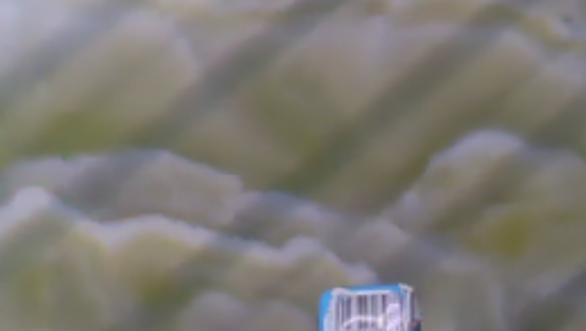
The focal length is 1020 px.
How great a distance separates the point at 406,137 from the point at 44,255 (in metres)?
0.111

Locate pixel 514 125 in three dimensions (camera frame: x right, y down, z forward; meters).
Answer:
(0.066, -0.012, 0.302)

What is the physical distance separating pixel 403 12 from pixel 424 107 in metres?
0.030

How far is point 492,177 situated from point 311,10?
7.5 cm

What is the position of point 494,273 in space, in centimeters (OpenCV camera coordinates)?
(5.9, 3.1, 29.4)

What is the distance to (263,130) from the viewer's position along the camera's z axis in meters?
0.308

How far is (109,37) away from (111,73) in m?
0.011

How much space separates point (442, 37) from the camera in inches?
12.20

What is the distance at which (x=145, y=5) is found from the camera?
12.57 inches

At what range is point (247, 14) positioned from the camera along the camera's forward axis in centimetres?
31.6

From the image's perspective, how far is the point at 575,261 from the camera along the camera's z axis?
29.2 cm

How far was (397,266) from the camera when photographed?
0.973 ft

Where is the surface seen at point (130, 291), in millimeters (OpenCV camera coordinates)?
(-47, 37, 301)

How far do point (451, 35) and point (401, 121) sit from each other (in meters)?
0.031

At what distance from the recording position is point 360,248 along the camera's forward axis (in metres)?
0.299

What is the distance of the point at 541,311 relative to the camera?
0.290 meters

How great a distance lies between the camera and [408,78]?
30.8cm
